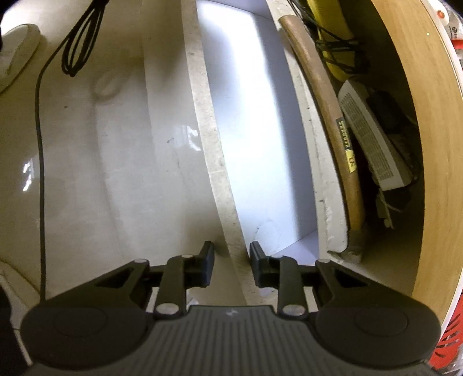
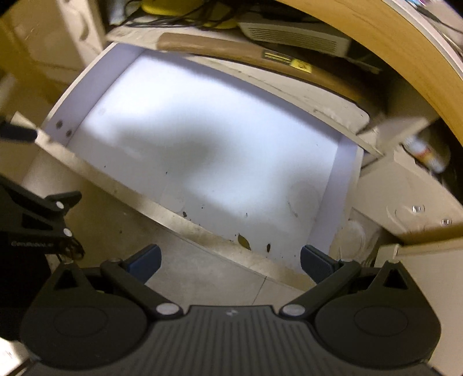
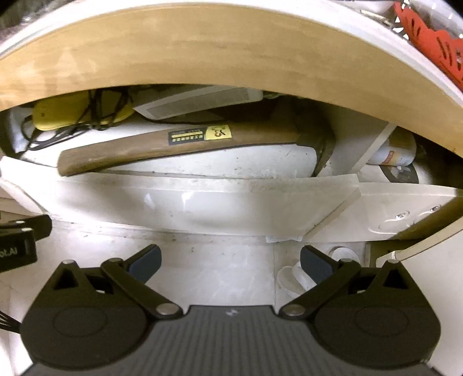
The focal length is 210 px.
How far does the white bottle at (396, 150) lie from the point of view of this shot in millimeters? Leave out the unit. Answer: 213
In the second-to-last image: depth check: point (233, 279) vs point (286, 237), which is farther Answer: point (233, 279)
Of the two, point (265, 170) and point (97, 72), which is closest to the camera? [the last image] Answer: point (97, 72)
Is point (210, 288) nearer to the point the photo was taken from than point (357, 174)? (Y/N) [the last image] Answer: N
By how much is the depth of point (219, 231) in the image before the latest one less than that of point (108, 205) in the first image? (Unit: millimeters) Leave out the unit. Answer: 55
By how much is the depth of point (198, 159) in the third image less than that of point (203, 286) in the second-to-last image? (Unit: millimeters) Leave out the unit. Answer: 62
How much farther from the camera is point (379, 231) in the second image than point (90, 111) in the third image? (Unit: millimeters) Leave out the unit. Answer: 131
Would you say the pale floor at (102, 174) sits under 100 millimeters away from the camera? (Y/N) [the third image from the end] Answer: N
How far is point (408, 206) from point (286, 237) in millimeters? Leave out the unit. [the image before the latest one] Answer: 172
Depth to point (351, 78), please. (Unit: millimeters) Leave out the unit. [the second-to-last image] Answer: 171
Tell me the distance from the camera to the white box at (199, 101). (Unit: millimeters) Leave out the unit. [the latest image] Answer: 212
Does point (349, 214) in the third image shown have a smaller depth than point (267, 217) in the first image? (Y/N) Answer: Y
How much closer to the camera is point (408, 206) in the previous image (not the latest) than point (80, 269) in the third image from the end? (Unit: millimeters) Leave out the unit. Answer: 35
